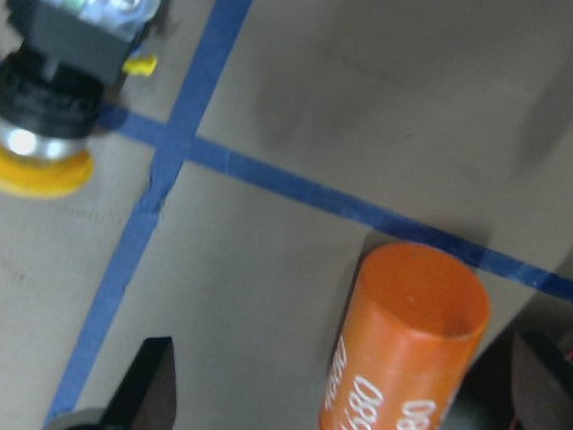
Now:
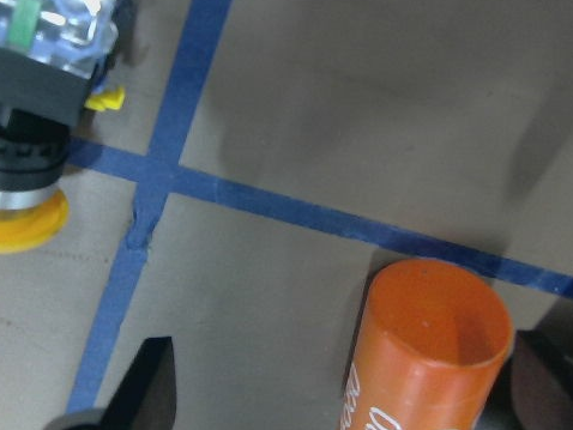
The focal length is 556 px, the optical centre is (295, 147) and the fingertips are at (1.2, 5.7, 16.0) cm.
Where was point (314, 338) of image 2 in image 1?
[306, 313]
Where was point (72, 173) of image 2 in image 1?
[99, 133]
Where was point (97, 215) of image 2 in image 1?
[117, 176]
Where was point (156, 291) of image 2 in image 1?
[163, 256]
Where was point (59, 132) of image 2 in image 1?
[96, 90]
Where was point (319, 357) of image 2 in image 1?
[309, 333]
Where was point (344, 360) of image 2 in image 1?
[332, 338]
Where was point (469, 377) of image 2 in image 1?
[448, 350]
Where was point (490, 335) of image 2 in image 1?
[471, 316]
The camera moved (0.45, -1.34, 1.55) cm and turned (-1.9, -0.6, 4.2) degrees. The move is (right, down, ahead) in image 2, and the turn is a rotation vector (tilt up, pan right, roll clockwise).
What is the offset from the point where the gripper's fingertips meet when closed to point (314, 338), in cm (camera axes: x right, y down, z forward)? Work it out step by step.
Match in image 1: (306, 313)
Lens distortion: small
With the camera's turn undone = (306, 313) rotated by (1.9, 0.6, -4.2) degrees = (323, 292)
Disparity in y = 292 - 338 = -46 px
Pixels from centre = 292 - 147 = 145 px
Depth = (focal length × move down - pixels from centre × move ahead) / disparity = (556 × (-1.34) - 145 × 1.55) / (-46) = (-745.04 - 224.75) / (-46) = -969.79 / (-46) = 21.1 cm
Right of the camera = (x - centre x) × depth / focal length = (314 - 295) × 21.1 / 556 = 0.7 cm
Down from the camera = (y - centre y) × depth / focal length = (338 - 147) × 21.1 / 556 = 7.2 cm
Offset = (right, down, depth) - fingertips = (0.7, 7.2, 21.1) - (1.2, 5.7, 16.0) = (-0.5, 1.5, 5.1) cm
Would closing now pinch that exact spot? no
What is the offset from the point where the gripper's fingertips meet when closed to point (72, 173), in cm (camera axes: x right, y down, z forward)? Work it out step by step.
Match in image 1: (99, 133)
Lens distortion: small
With the camera's turn undone = (99, 133) rotated by (1.9, 0.6, -4.2) degrees = (104, 129)
Disparity in y = 129 - 173 = -44 px
Pixels from centre = 129 - 147 = -18 px
Depth = (focal length × move down - pixels from centre × move ahead) / disparity = (556 × (-1.34) - (-18) × 1.55) / (-44) = (-745.04 - (-27.9)) / (-44) = -717.14 / (-44) = 16.3 cm
Right of the camera = (x - centre x) × depth / focal length = (72 - 295) × 16.3 / 556 = -6.5 cm
Down from the camera = (y - centre y) × depth / focal length = (173 - 147) × 16.3 / 556 = 0.8 cm
Offset = (right, down, depth) - fingertips = (-6.5, 0.8, 16.3) - (1.2, 5.7, 16.0) = (-7.7, -4.9, 0.3) cm
Would closing now pinch that exact spot? no
